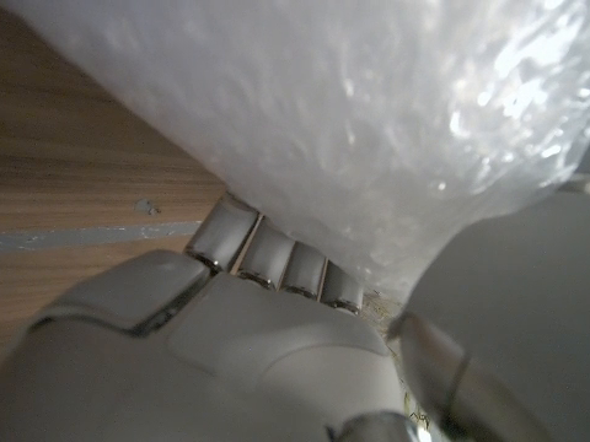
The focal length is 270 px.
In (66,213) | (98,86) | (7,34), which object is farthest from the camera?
(66,213)

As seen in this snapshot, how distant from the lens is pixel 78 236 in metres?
0.26

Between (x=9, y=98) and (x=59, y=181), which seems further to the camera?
(x=59, y=181)

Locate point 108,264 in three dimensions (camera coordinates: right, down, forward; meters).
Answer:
(-0.189, 0.042, 0.296)

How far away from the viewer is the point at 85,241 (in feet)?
0.88

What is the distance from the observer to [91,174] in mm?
238

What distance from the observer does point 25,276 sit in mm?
258

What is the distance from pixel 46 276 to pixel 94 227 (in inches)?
2.39

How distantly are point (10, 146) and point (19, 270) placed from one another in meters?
0.11

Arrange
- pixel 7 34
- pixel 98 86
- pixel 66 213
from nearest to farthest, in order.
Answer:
pixel 7 34 → pixel 98 86 → pixel 66 213

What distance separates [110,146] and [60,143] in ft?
0.10

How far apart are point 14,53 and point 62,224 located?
0.402 ft

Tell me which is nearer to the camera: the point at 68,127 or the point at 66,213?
the point at 68,127

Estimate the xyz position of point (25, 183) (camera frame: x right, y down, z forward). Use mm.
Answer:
(-197, -25, 219)

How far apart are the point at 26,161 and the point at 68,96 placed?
0.05 meters

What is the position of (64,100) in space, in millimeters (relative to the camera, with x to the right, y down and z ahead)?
(-155, -75, 201)

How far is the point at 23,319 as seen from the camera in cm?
28.2

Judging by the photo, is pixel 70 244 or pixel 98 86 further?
pixel 70 244

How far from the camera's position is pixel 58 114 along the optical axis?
0.20m

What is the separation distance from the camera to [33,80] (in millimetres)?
189

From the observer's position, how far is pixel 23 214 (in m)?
0.23

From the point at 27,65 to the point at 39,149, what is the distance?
0.05 meters

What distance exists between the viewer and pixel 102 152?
0.763 feet
